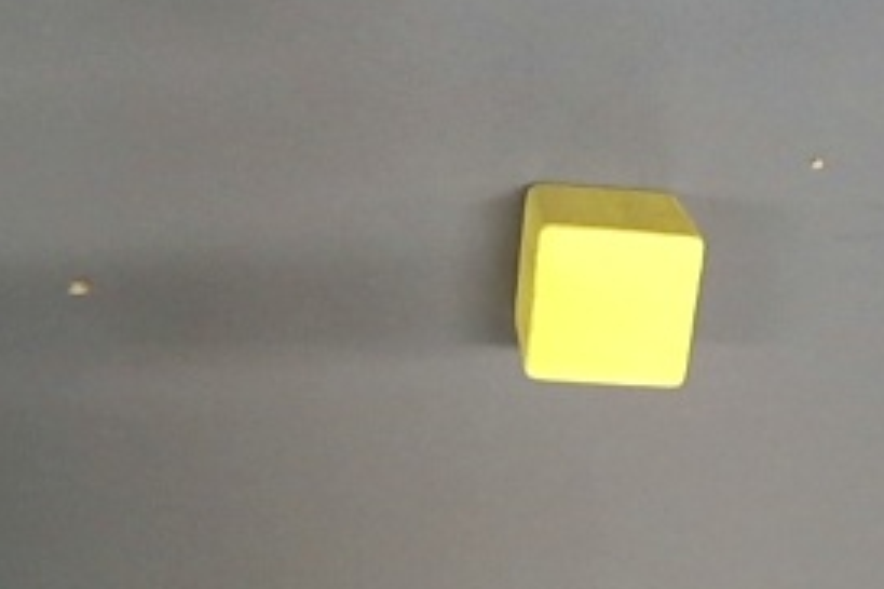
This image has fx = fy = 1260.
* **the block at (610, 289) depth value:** 14.9 in
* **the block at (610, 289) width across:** 2.2 in
